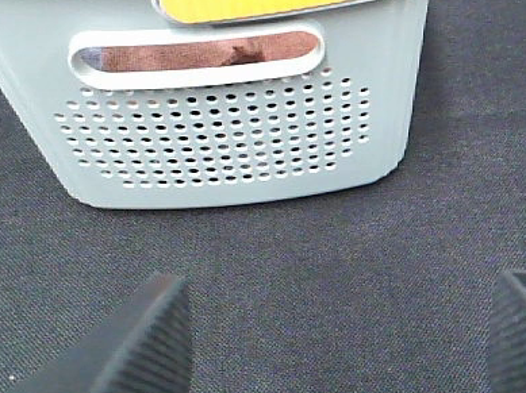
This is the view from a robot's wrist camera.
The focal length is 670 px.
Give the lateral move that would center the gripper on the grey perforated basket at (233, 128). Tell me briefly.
0.054 m to the left, approximately.

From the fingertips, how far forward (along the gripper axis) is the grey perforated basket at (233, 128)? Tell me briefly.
Estimated 0.249 m.

